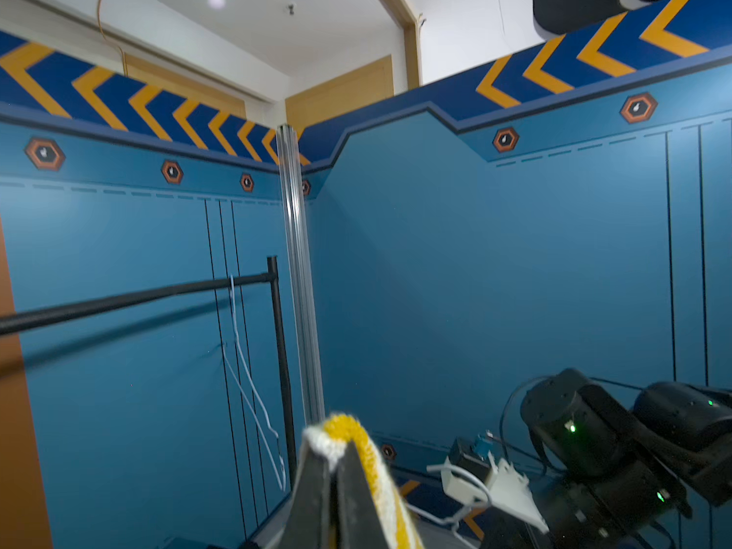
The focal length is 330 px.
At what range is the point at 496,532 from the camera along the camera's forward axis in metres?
0.353

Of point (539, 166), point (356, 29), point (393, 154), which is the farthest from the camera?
point (356, 29)

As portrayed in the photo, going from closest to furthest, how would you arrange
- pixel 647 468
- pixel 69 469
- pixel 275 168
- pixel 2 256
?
pixel 647 468, pixel 2 256, pixel 69 469, pixel 275 168

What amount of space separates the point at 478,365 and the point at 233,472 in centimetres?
59.1

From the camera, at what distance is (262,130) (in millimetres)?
836

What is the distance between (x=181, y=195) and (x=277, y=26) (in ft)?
7.578

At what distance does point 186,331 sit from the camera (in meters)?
0.622

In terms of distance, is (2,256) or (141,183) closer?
(2,256)

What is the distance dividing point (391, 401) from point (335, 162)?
59.9 cm

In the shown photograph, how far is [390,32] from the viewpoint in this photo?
8.237ft

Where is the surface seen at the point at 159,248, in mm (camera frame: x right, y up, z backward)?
(-384, 45, -572)

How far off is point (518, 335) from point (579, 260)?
175 millimetres

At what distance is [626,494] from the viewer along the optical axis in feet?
1.026

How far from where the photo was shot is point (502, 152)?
2.236 ft

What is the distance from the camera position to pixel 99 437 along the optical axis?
1.572 feet

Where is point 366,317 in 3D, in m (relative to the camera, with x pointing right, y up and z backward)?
(-0.003, -0.105, -0.866)

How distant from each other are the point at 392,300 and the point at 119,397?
583mm

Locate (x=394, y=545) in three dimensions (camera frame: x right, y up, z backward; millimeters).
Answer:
(5, -47, -61)

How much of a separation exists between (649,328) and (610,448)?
41.4 cm

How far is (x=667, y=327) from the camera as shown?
23.97 inches

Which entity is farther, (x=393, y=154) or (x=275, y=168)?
(x=275, y=168)

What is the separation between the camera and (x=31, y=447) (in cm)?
40.5

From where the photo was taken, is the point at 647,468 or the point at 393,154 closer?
the point at 647,468
